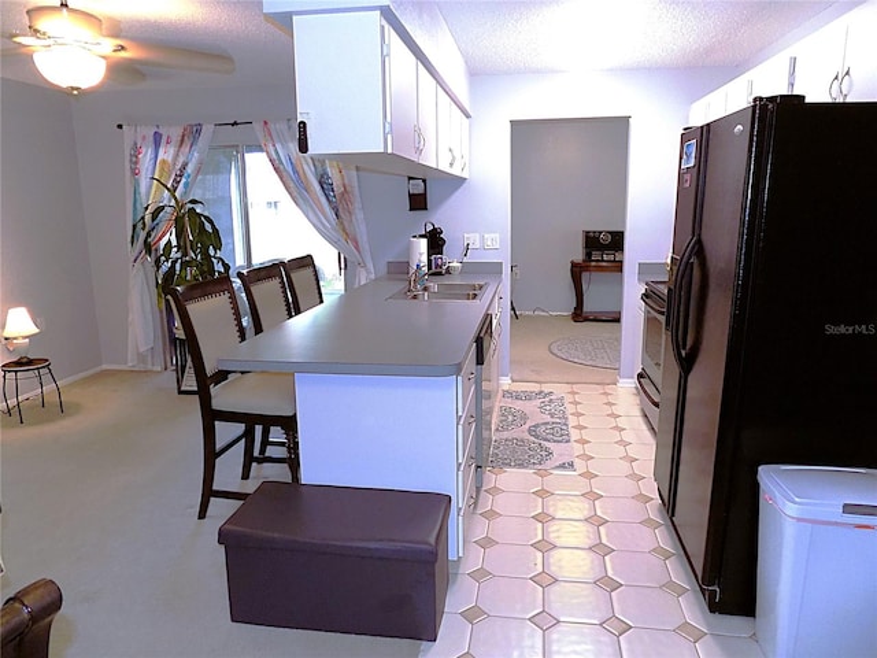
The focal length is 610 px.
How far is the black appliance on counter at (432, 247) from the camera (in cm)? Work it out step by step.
Edge pixels: (425, 222), (442, 269)
Actual span: about 34.8 cm
Span in pixels = sqrt((442 - 425)^2 + (269 - 222)^2) = 50 px
Depth = focal length * actual span / span in pixels = 610 * 34.8 / 50 = 424.6 cm
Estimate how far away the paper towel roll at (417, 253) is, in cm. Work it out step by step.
Edge pixels: (416, 235), (416, 268)
Actual span: about 20.8 cm
Span in pixels = 268 - 235 = 33 px
Depth = focal length * actual span / span in pixels = 610 * 20.8 / 33 = 384.5 cm
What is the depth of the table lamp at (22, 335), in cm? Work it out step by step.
Edge pixels: (26, 307), (13, 362)
Actual span: about 37.4 cm
Span in pixels = sqrt((26 - 13)^2 + (362 - 307)^2) = 57 px
Depth = focal length * actual span / span in pixels = 610 * 37.4 / 57 = 400.2 cm
